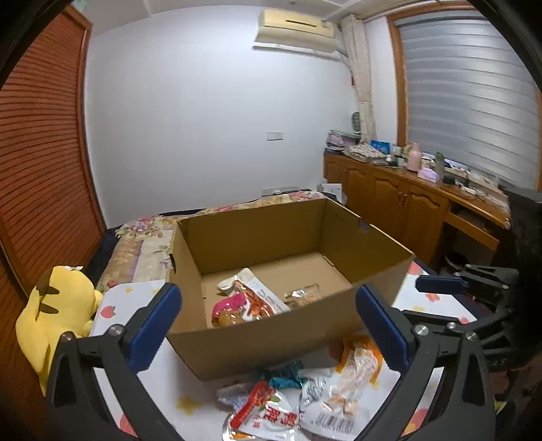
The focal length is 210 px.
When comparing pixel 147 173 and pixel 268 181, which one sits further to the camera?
pixel 268 181

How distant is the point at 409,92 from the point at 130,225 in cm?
252.9

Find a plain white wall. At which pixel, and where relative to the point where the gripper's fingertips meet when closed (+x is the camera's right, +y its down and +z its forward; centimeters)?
(209,112), offset (-56.2, -109.1, 157.6)

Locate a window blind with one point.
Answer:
(470, 88)

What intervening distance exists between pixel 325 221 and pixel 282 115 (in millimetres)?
1867

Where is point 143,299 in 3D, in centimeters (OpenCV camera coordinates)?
(-24.0, 14.1, 32.6)

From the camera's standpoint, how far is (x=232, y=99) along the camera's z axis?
1.712 m

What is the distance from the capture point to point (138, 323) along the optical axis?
6.7 centimetres

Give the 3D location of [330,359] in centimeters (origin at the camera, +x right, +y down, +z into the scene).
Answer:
(8.2, 18.2, 23.0)

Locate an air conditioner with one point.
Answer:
[298, 29]

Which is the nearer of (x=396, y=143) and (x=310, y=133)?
(x=396, y=143)

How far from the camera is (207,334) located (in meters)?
0.154

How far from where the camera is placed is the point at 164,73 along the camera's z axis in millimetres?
1367

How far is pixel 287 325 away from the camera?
18.1 cm

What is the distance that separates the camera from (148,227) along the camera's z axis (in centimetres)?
111.8

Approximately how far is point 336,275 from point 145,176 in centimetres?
201.1

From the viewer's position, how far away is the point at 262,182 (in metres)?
2.201

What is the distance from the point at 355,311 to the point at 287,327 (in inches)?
3.80

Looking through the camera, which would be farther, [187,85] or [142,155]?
[142,155]

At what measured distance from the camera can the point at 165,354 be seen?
9.07 inches
